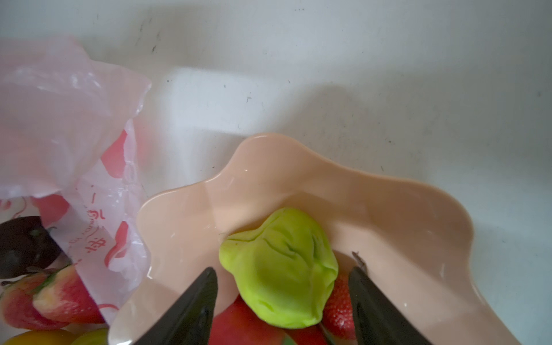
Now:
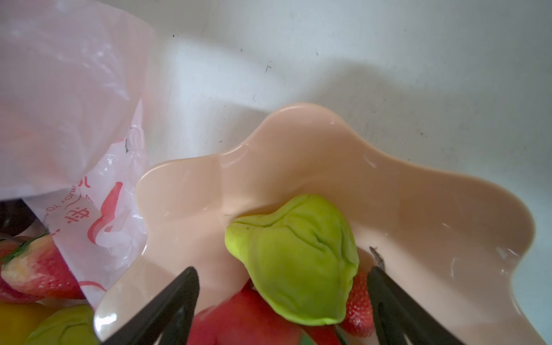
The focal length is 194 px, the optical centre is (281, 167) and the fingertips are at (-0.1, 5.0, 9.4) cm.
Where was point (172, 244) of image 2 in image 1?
[174, 264]
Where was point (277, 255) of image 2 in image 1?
[256, 266]
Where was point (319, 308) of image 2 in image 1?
[294, 311]
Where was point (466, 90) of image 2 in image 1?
[425, 98]
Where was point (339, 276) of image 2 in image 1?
[309, 279]
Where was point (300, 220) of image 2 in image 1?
[274, 233]
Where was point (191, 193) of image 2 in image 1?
[186, 217]
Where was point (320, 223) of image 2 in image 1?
[291, 233]
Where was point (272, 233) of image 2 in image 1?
[253, 246]
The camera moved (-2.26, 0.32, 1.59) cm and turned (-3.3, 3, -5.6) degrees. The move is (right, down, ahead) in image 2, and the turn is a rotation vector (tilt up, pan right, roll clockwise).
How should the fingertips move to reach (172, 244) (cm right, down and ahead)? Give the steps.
In image 1: (174, 264)
Lens distortion: small
Without the rotation = (174, 264) rotated by (3.3, -3, 5.6) degrees = (155, 242)
Disparity in x = 155 − 172 = -17 px
Pixels from centre = 155 − 281 = -126 px
Depth = (focal length × move right − pixels from centre × move ahead) / disparity = (194 × (-2.26) − (-126) × 1.59) / (-17) = (-438.44 − (-200.34)) / (-17) = -238.1 / (-17) = 14.0 cm
Right of the camera ≈ -7.9 cm
Down from the camera ≈ 5.2 cm
From the fingertips = (right, down, depth) − fingertips = (-7.9, 5.2, 14.0) − (-0.1, 5.0, 9.4) = (-7.8, 0.2, 4.6) cm
Between the fingers? no
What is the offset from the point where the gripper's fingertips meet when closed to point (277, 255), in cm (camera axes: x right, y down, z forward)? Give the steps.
In image 1: (256, 266)
Lens distortion: small
Without the rotation = (256, 266) rotated by (3.3, -3, 5.6) degrees = (238, 250)
Disparity in x = 238 − 277 = -39 px
Pixels from centre = 238 − 281 = -43 px
Depth = (focal length × move right − pixels from centre × move ahead) / disparity = (194 × (-2.26) − (-43) × 1.59) / (-39) = (-438.44 − (-68.37)) / (-39) = -370.07 / (-39) = 9.5 cm
Right of the camera ≈ -0.2 cm
Down from the camera ≈ 4.0 cm
From the fingertips = (right, down, depth) − fingertips = (-0.2, 4.0, 9.5) − (-0.1, 5.0, 9.4) = (-0.1, -1.0, 0.1) cm
Between the fingers? maybe
